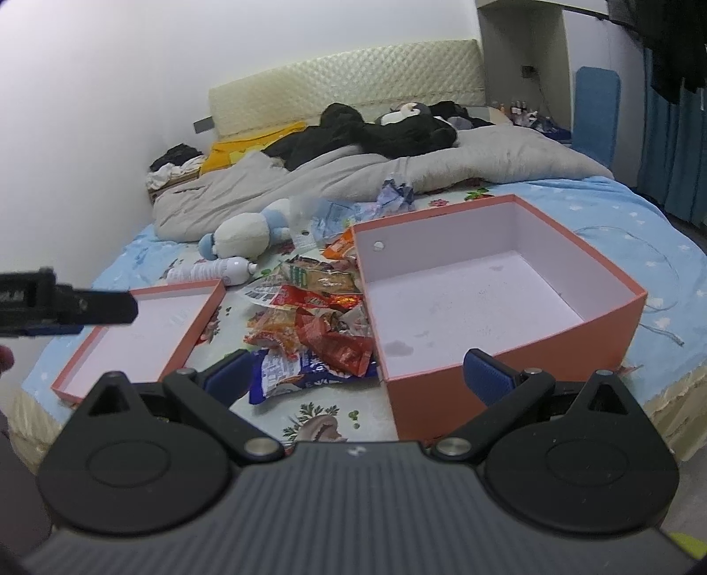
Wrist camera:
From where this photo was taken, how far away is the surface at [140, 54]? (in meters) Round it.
1.55

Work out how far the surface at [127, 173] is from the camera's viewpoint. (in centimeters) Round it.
161

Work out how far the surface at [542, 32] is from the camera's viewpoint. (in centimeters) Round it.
139

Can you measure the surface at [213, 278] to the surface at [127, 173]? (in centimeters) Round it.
162

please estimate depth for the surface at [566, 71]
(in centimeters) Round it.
137

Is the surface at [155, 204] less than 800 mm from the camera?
no

